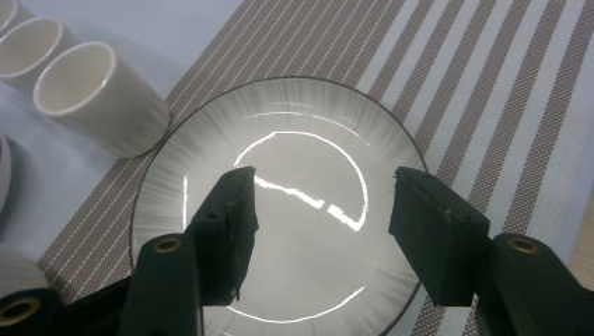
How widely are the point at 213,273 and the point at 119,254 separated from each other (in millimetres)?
186

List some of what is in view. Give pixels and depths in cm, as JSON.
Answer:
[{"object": "plate", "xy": [294, 126], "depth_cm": 22.4}]

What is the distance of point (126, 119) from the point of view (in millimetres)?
215

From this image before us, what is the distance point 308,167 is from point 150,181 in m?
0.107

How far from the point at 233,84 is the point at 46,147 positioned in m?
0.184

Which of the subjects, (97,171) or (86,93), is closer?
(86,93)

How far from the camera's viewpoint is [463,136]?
207mm

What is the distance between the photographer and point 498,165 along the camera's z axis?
194 millimetres

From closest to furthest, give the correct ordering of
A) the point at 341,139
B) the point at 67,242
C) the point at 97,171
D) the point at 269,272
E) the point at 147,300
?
1. the point at 147,300
2. the point at 269,272
3. the point at 341,139
4. the point at 67,242
5. the point at 97,171

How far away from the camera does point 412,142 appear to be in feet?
0.578

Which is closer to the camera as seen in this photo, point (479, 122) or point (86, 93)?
point (479, 122)

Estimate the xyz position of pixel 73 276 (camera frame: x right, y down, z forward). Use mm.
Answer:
(-163, 79, 220)

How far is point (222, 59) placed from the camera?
280 mm

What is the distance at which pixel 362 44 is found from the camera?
25.6 centimetres

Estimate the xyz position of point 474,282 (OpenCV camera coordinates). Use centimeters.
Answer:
(4.3, 2.7, 7.2)

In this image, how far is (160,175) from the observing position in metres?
0.208

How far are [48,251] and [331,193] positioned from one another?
222mm

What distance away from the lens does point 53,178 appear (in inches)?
10.31
